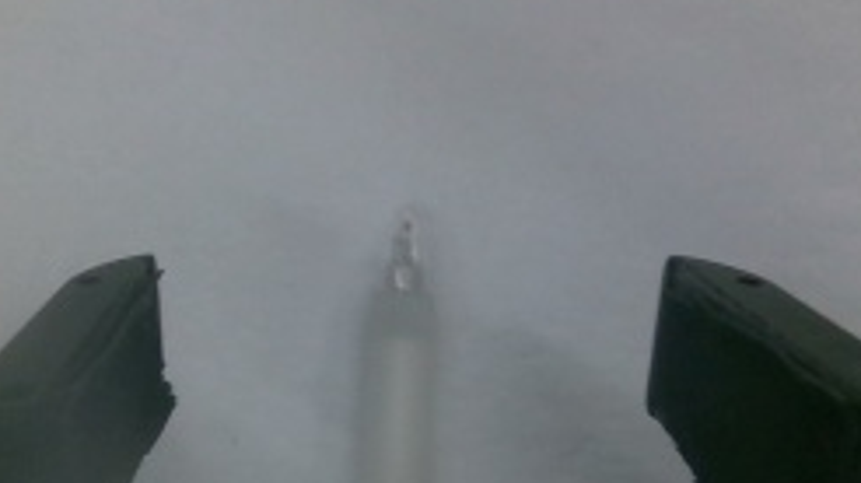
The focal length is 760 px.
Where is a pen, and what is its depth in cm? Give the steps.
Position in the image: (397, 337)
Endpoints: (358, 446), (428, 449)
Size in pixels = sqrt((428 - 358)^2 + (449 - 446)^2) = 70 px
True size ≈ 1.2 cm
Depth = focal length * true size / size in pixels = 760 * 1.2 / 70 = 13.0 cm
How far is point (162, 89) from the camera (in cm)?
15.1
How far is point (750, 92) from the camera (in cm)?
14.2
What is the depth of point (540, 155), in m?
0.141
